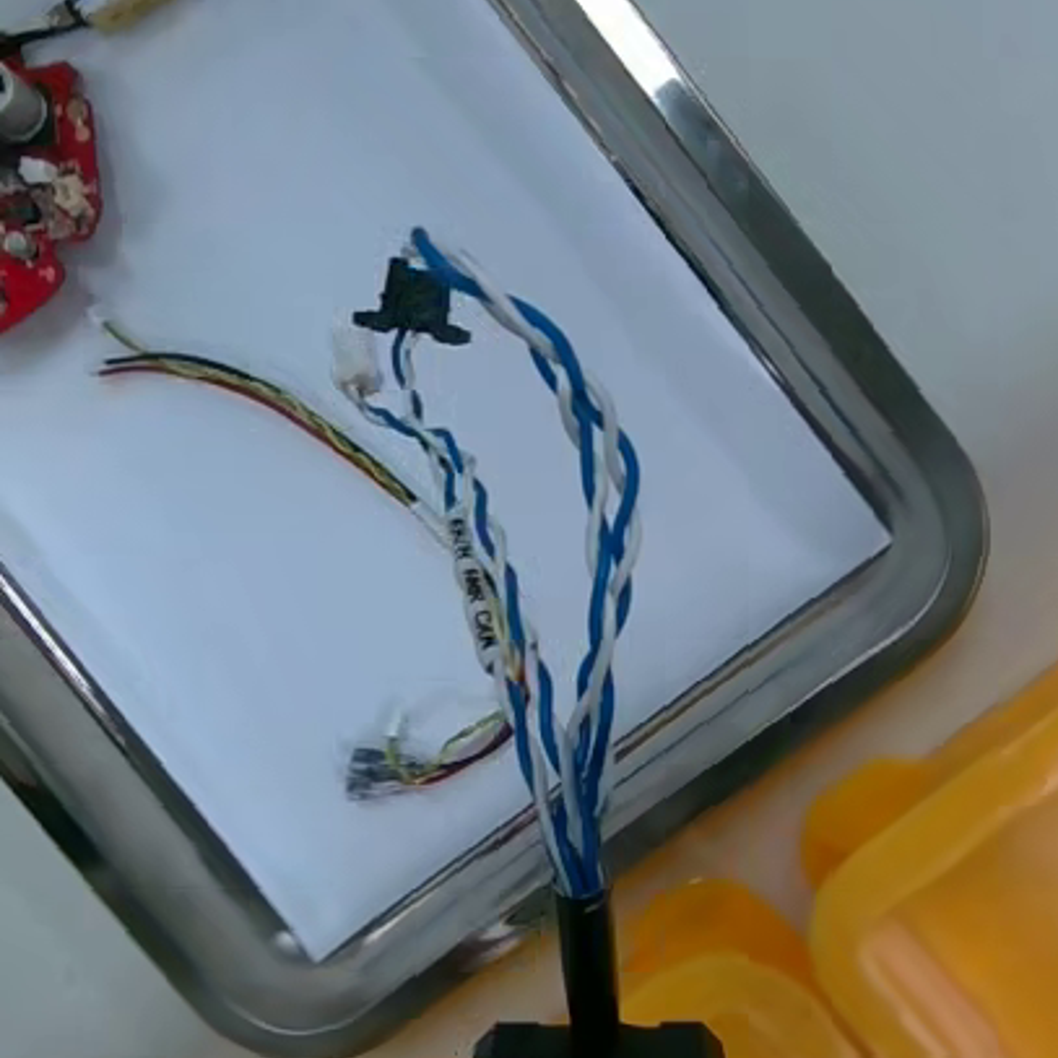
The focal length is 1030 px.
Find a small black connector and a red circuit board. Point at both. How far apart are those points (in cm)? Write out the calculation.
Small black connector: at (404, 305), depth ≈ 28.8 cm
Red circuit board: at (53, 188), depth ≈ 27.6 cm
Offset across the image ≈ 9.8 cm
Depth offset = 28.8 - 27.6 = 1.2 cm
Distance = sqrt(offset across the image^2 + depth offset^2) = sqrt(9.8^2 + 1.2^2) = 9.9 cm
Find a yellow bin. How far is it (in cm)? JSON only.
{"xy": [1054, 947], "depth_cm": 30.1}
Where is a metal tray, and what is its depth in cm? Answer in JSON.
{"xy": [58, 739], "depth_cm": 28.8}
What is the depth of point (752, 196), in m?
0.25
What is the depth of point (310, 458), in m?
0.29
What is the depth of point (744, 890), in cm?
30.3
